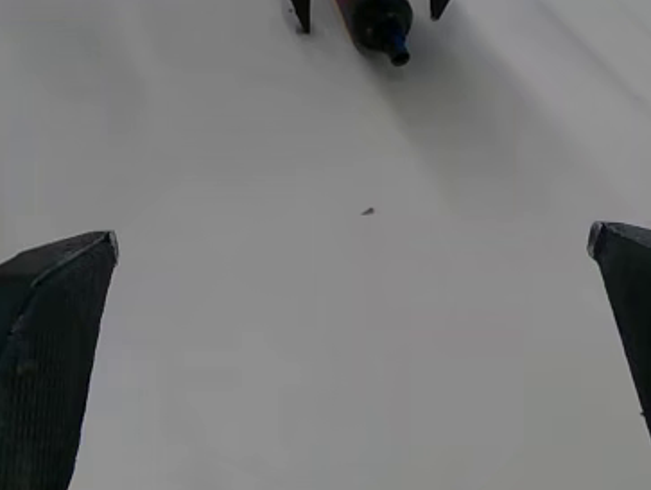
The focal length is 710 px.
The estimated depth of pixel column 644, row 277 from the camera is 4 inches.
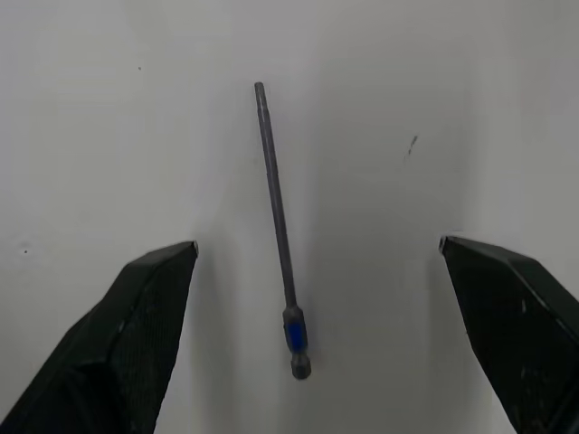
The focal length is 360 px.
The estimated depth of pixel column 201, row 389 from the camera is 5 inches.
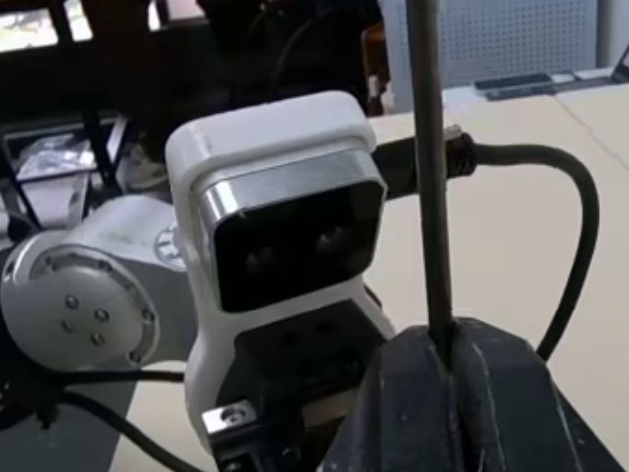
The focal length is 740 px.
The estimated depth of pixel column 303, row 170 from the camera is 6 inches.
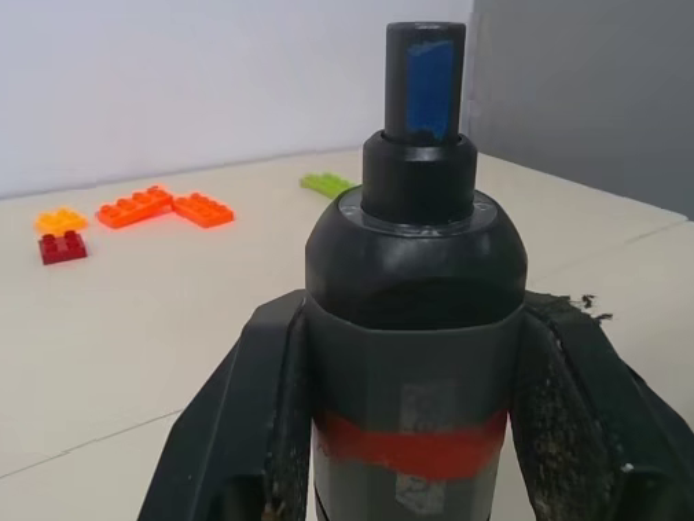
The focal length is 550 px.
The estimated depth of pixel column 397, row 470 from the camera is 3 inches.
